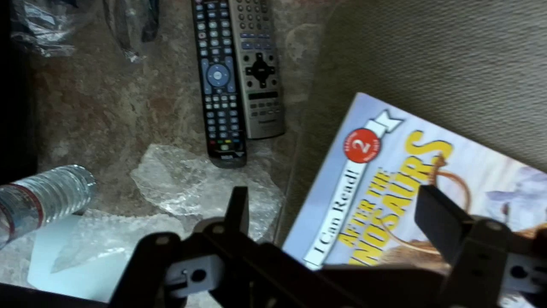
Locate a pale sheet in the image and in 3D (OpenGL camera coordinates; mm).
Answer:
[81, 273], at (-288, -174, -466)

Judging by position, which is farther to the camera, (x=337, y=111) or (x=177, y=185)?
(x=177, y=185)

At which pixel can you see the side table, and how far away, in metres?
(115, 116), 0.427 metres

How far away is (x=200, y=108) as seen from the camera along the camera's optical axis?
0.406 m

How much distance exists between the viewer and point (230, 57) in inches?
14.11

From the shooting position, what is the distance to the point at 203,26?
0.355 meters

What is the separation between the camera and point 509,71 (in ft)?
0.701

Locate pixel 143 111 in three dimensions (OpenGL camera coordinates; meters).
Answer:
(-0.176, 0.060, -0.419)

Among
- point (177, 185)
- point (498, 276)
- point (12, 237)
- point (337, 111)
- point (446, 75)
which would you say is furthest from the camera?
point (177, 185)

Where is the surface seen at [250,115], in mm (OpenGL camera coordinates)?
(-29, 47, -363)

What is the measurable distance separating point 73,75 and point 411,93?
1.395 feet

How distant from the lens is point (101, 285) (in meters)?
0.466

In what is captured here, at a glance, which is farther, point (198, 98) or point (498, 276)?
point (198, 98)

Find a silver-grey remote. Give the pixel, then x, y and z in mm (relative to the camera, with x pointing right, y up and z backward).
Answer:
(259,73), at (-18, 95, -358)

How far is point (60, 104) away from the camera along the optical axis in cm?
43.7

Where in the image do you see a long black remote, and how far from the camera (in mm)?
(220, 81), 365 mm

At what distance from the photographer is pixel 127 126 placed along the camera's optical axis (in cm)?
42.7

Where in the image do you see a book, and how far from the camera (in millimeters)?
(385, 170), 236 millimeters

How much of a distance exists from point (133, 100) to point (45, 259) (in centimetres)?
28.5

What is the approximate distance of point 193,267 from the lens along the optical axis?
11.1cm

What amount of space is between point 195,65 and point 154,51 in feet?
0.187

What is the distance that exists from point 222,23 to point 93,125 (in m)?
0.236

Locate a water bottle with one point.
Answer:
(55, 193)
